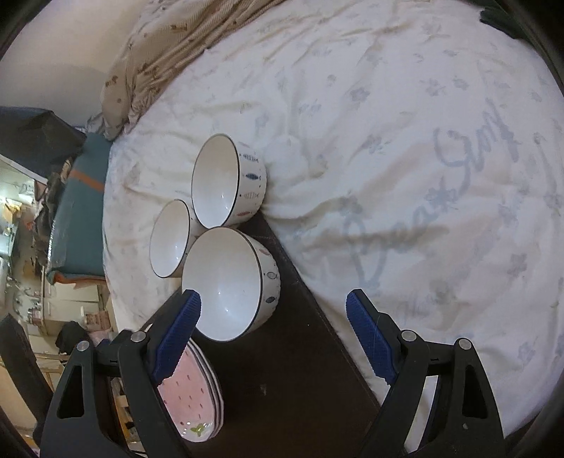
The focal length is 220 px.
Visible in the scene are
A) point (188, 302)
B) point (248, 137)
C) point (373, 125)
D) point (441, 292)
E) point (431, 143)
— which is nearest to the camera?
point (188, 302)

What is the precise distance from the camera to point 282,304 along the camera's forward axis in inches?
8.83

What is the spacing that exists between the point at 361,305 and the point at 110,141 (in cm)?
137.9

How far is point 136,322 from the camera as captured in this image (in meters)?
0.397

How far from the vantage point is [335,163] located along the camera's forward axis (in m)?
0.206

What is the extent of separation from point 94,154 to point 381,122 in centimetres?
117.8

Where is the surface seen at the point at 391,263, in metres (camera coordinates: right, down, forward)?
(0.096, 0.024, 0.157)

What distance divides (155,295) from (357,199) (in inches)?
15.03

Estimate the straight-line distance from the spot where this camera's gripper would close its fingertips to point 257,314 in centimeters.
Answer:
5.2

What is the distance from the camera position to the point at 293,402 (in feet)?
0.618

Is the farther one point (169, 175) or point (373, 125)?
point (169, 175)

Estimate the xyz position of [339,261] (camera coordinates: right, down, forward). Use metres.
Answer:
(0.059, 0.024, 0.189)

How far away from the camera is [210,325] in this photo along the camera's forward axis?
21.1 cm

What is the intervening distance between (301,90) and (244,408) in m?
0.431

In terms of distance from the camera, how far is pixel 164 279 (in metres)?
0.353

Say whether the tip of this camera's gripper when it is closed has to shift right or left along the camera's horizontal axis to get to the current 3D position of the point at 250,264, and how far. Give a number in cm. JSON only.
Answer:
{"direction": "left", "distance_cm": 2.6}

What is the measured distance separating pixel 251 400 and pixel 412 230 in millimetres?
261

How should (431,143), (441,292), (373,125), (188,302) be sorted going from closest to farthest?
(188,302), (441,292), (431,143), (373,125)

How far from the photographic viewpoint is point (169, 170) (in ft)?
1.323

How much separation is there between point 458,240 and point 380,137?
0.398ft

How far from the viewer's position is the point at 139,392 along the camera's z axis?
42 millimetres

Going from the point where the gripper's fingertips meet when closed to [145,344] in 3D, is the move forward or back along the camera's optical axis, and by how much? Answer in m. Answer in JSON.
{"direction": "back", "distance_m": 0.067}

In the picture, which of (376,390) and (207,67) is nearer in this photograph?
(376,390)

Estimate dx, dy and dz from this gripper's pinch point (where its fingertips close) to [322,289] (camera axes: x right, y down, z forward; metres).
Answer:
(0.045, 0.015, 0.066)

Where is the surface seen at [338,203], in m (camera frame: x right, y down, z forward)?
(0.058, -0.028, 0.187)

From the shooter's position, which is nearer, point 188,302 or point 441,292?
point 188,302

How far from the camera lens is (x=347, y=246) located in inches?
7.24
